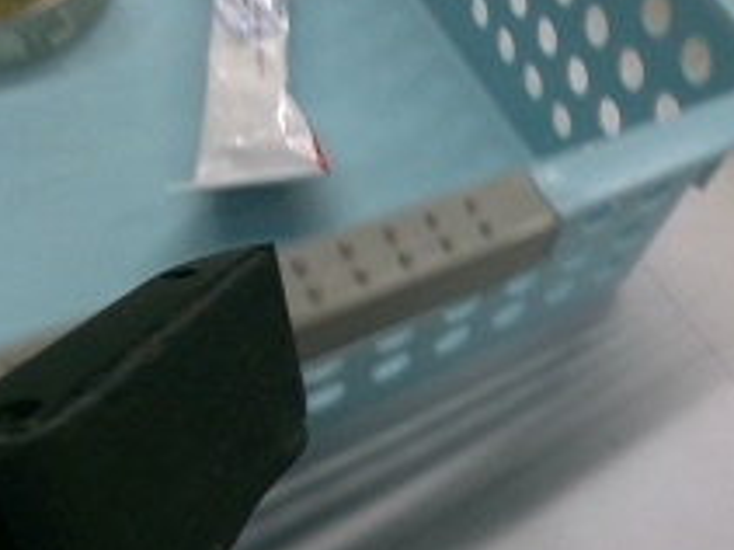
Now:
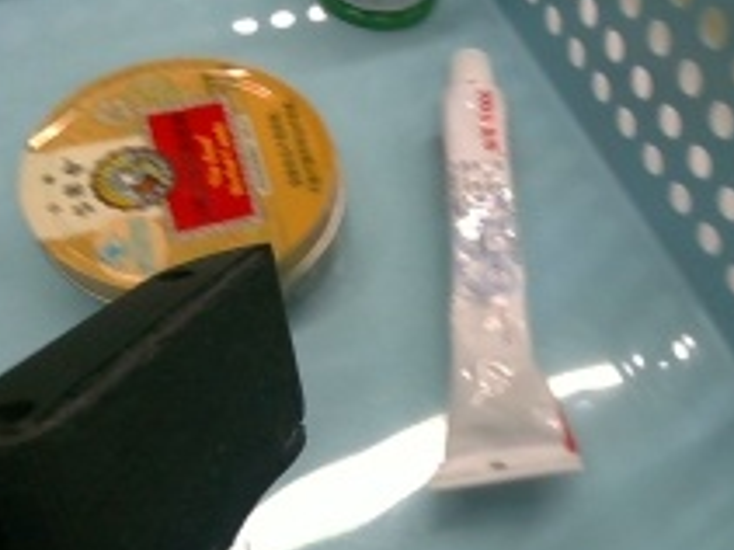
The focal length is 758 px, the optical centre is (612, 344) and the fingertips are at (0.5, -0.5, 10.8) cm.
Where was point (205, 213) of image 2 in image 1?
out of view
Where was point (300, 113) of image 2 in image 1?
out of view
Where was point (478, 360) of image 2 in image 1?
[235, 100]
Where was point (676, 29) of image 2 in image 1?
out of view
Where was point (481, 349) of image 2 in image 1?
[239, 88]
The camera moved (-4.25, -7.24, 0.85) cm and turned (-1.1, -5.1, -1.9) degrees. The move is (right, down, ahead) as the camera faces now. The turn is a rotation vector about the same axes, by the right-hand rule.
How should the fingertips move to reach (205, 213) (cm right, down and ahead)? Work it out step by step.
Same point in image 1: out of view, so can't triangulate
Depth ≈ 17.7 cm
Right of the camera = (x - centre x) * depth / focal length = (205 - 612) * 17.7 / 758 = -9.5 cm
Down from the camera = (y - centre y) * depth / focal length = (213 - 344) * 17.7 / 758 = -3.1 cm
From the fingertips = (right, down, depth) - fingertips = (-9.5, -3.1, 17.7) - (0.5, -0.5, 10.8) = (-10.0, -2.6, 6.9) cm
Would closing now pinch that exact spot? no
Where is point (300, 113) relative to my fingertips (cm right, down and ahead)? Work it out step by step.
Same point in image 1: out of view, so can't triangulate
Depth ≈ 19.3 cm
Right of the camera = (x - centre x) * depth / focal length = (300 - 612) * 19.3 / 758 = -7.9 cm
Down from the camera = (y - centre y) * depth / focal length = (113 - 344) * 19.3 / 758 = -5.9 cm
From the fingertips = (right, down, depth) - fingertips = (-7.9, -5.9, 19.3) - (0.5, -0.5, 10.8) = (-8.4, -5.4, 8.5) cm
Would closing now pinch that exact spot? no
